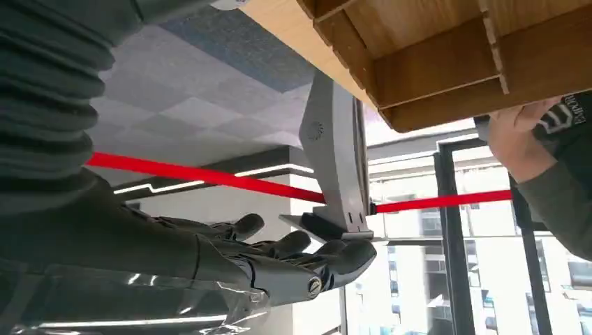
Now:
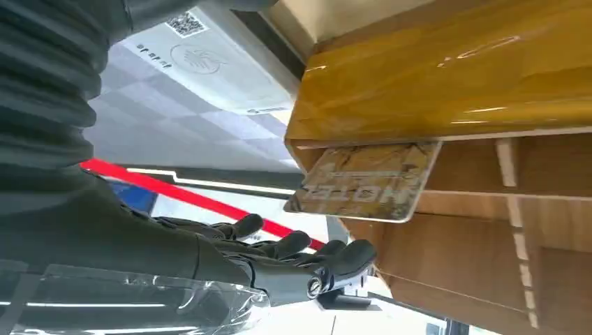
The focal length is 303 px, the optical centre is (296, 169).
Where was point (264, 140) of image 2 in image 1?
[232, 122]
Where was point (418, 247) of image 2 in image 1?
[406, 75]
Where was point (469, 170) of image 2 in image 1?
out of view
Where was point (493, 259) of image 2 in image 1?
[465, 55]
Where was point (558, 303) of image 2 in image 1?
[518, 71]
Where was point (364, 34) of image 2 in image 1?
out of view
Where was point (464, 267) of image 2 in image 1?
[445, 71]
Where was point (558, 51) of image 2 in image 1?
out of view
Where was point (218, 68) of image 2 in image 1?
out of view
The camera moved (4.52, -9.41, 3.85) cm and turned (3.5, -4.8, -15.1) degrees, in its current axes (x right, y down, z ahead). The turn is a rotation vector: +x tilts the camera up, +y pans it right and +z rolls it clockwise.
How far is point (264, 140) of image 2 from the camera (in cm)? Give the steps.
Match in image 1: (232, 122)
Lens distortion: small
Corrected for the turn = (232, 122) rotated by (-3.5, 4.8, 15.1) degrees = (270, 130)
Parallax in y = 130 - 140 = -10 px
Pixels from centre = 130 - 169 = -39 px
Depth = (focal length · move down - pixels from centre · move ahead) / parallax = (303 · (-9.41) - (-39) · 3.85) / (-10) = (-2851.23 - (-150.15)) / (-10) = -2701.08 / (-10) = 270.1 cm
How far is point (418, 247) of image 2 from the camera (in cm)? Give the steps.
Match in image 1: (406, 75)
Lens distortion: small
Corrected for the turn = (406, 75) rotated by (-3.5, 4.8, 15.1) degrees = (453, 127)
Parallax in y = 127 - 247 = -120 px
Pixels from centre = 127 - 169 = -42 px
Depth = (focal length · move down - pixels from centre · move ahead) / parallax = (303 · (-9.41) - (-42) · 3.85) / (-120) = (-2851.23 - (-161.7)) / (-120) = -2689.53 / (-120) = 22.4 cm
